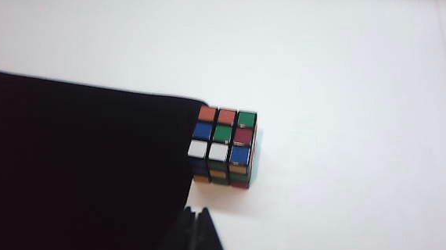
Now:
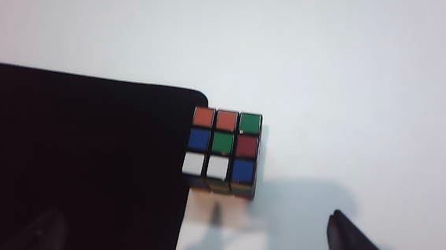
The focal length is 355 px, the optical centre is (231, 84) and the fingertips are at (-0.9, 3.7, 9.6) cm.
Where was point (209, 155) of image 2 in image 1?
[211, 143]
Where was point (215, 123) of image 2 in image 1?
[217, 118]
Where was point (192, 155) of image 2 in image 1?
[196, 142]
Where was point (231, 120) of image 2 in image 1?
[230, 116]
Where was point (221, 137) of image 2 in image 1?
[221, 128]
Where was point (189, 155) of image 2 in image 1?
[194, 142]
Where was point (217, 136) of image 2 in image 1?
[219, 128]
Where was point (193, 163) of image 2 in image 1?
[197, 148]
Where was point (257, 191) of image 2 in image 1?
[251, 181]
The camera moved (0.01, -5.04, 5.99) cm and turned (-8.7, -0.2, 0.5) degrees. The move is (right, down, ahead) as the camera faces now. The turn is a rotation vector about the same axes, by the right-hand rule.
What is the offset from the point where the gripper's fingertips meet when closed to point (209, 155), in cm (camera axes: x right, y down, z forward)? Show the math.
In image 1: (211, 143)
Lens distortion: small
Corrected for the turn = (211, 143) rotated by (8.7, 0.2, -0.5) degrees = (213, 89)
Shift in y = 89 − 155 = -66 px
Pixels from centre = 89 − 84 = 5 px
Depth = (focal length × move down − pixels from centre × move ahead) ÷ shift = (355 × (-5.04) − 5 × 5.99) ÷ (-66) = (-1789.2 − 29.95) ÷ (-66) = -1819.15 ÷ (-66) = 27.6 cm
Right of the camera = (x − centre x) × depth ÷ focal length = (209 − 231) × 27.6 ÷ 355 = -1.7 cm
Down from the camera = (y − centre y) × depth ÷ focal length = (155 − 84) × 27.6 ÷ 355 = 5.5 cm
From the fingertips = (right, down, depth) − fingertips = (-1.7, 5.5, 27.6) − (-0.9, 3.7, 9.6) = (-0.8, 1.8, 18.0) cm
If I closed now, would that point be between the fingertips? no
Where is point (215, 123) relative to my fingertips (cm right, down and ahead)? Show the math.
In image 1: (217, 118)
Lens distortion: small
Corrected for the turn = (217, 118) rotated by (8.7, 0.2, -0.5) degrees = (218, 64)
Shift in y = 64 − 123 = -59 px
Pixels from centre = 64 − 84 = -20 px
Depth = (focal length × move down − pixels from centre × move ahead) ÷ shift = (355 × (-5.04) − (-20) × 5.99) ÷ (-59) = (-1789.2 − (-119.8)) ÷ (-59) = -1669.4 ÷ (-59) = 28.3 cm
Right of the camera = (x − centre x) × depth ÷ focal length = (215 − 231) × 28.3 ÷ 355 = -1.3 cm
Down from the camera = (y − centre y) × depth ÷ focal length = (123 − 84) × 28.3 ÷ 355 = 3.1 cm
From the fingertips = (right, down, depth) − fingertips = (-1.3, 3.1, 28.3) − (-0.9, 3.7, 9.6) = (-0.4, -0.6, 18.7) cm
If I closed now, would that point be between the fingertips? no
